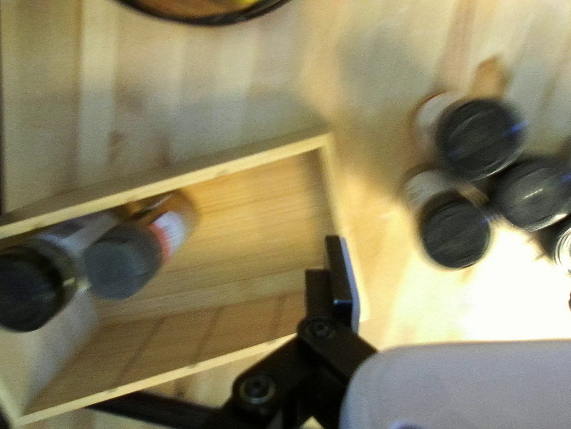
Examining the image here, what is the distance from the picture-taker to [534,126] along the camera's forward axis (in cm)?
32.4

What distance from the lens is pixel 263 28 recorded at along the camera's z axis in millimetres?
325

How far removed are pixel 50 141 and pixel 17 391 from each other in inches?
8.15

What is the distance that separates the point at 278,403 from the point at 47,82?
36.7 centimetres

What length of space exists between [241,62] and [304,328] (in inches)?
10.93

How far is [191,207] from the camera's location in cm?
35.8

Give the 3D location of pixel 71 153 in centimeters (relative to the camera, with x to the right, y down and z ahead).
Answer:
(-19.2, -5.4, 37.5)

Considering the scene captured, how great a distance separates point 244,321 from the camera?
357 millimetres

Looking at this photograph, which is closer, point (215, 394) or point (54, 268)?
point (54, 268)

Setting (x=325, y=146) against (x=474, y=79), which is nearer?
(x=325, y=146)

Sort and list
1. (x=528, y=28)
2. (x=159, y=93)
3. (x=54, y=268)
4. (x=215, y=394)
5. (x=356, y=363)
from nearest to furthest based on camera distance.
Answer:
(x=356, y=363) < (x=54, y=268) < (x=528, y=28) < (x=159, y=93) < (x=215, y=394)

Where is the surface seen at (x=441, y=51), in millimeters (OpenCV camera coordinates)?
(118, -123, 315)

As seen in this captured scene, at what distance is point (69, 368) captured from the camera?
0.357m

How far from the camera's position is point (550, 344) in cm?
7.9

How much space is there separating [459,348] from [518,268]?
33.1cm

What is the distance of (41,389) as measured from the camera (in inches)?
13.08

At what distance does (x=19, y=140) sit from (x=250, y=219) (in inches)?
8.67

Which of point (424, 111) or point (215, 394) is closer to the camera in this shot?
point (424, 111)

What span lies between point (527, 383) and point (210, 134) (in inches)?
12.56

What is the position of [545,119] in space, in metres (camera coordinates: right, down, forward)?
(0.201, -0.073, 0.321)

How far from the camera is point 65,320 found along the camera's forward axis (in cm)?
37.1

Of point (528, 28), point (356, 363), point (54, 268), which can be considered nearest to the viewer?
point (356, 363)

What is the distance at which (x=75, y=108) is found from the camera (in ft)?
1.188
